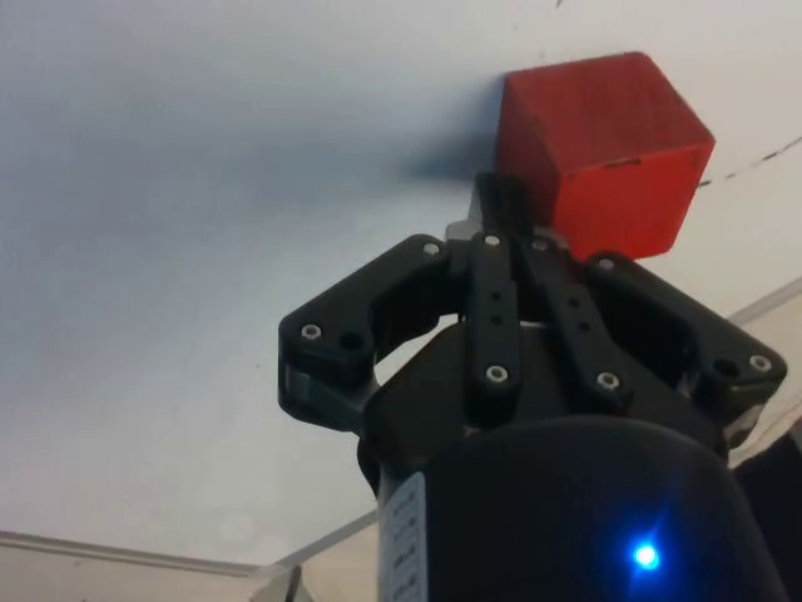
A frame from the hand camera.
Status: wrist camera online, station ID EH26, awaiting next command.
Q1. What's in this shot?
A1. A black robot gripper is over a white surface, with a red cube just beyond its fingertips.

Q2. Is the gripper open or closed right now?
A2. Closed, or nearly so

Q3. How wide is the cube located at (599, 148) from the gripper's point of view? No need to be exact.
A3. 0.07 metres

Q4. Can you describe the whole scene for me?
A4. A black two-finger gripper with a glowing blue light reaches over a white surface that has a few dark marks on it. A red cube sits by the fingertips, and a bluish shadow falls across the surface to the left.

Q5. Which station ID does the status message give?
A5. EH26

